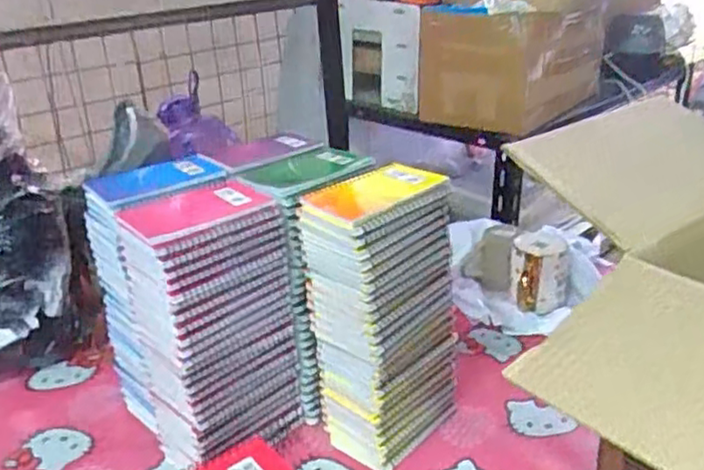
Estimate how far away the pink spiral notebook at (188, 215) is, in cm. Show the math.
Edge pixels: (121, 230), (261, 192)
Physical size ≈ 14.2 cm
Apparent size = √((261 - 121)² + (230 - 192)²) = 145 px
Focal length ≈ 670 px
Distance = focal length × physical size / apparent size = 670 × 14.2 / 145 = 65.6 cm
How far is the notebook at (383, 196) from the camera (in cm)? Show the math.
Edge pixels: (316, 215), (439, 174)
Physical size ≈ 12.9 cm
Apparent size = √((439 - 316)² + (215 - 174)²) = 130 px
Distance = focal length × physical size / apparent size = 670 × 12.9 / 130 = 66.5 cm
